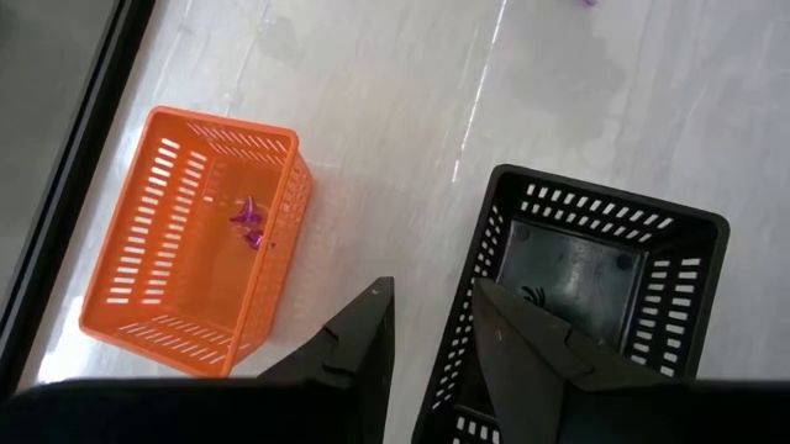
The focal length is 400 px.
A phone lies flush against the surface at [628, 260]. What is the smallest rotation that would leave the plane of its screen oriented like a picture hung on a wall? 87 degrees
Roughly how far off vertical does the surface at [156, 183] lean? 8 degrees
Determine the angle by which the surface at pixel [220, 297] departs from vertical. 90 degrees
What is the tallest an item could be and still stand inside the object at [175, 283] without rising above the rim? 5.6 cm
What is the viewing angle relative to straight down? 16 degrees
